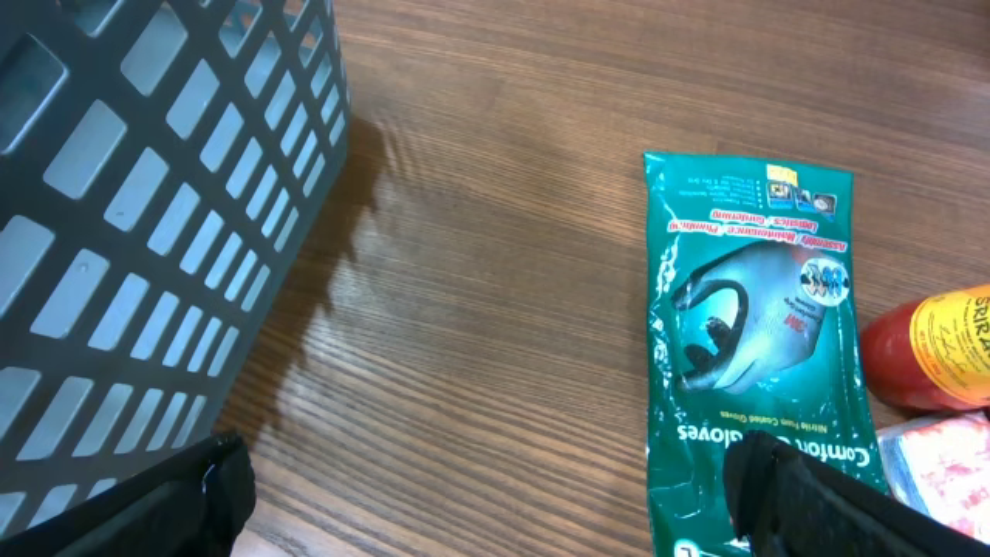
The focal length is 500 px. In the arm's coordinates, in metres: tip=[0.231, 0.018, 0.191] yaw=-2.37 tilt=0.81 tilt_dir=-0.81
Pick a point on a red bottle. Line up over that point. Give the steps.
Red bottle: pixel (925, 341)
Where the gripper would land: (489, 462)
Offset right in the picture ~ 0.229 m
Offset up in the picture ~ 0.062 m
Picture right, in the arm's axes = (cos(yaw), sin(yaw)) = (cos(-2.37), sin(-2.37)) = (-0.717, -0.697)
Picture up, in the arm's axes = (-sin(yaw), cos(yaw)) = (0.697, -0.717)
Move = offset right * picture right + offset up * picture up = 0.229 * (-0.717, -0.697) + 0.062 * (0.697, -0.717) = (-0.121, -0.204) m
Goal = tip + move = (0.231, 0.018) + (-0.121, -0.204) = (0.110, -0.186) m
Distance to move = sqrt((-0.121)**2 + (-0.204)**2) = 0.237 m
Lined up already (within 0.02 m)? 0.237 >= 0.02, so no
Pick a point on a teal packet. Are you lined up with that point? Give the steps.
Teal packet: pixel (754, 345)
Where the gripper would land: (489, 462)
Offset right in the picture ~ 0.155 m
Offset up in the picture ~ 0.066 m
Picture right, in the arm's axes = (cos(yaw), sin(yaw)) = (cos(-2.37), sin(-2.37)) = (-0.717, -0.697)
Picture up, in the arm's axes = (-sin(yaw), cos(yaw)) = (0.697, -0.717)
Move = offset right * picture right + offset up * picture up = 0.155 * (-0.717, -0.697) + 0.066 * (0.697, -0.717) = (-0.065, -0.155) m
Goal = tip + move = (0.231, 0.018) + (-0.065, -0.155) = (0.166, -0.137) m
Distance to move = sqrt((-0.065)**2 + (-0.155)**2) = 0.168 m
Lined up (within 0.02 m)? 0.168 >= 0.02, so no
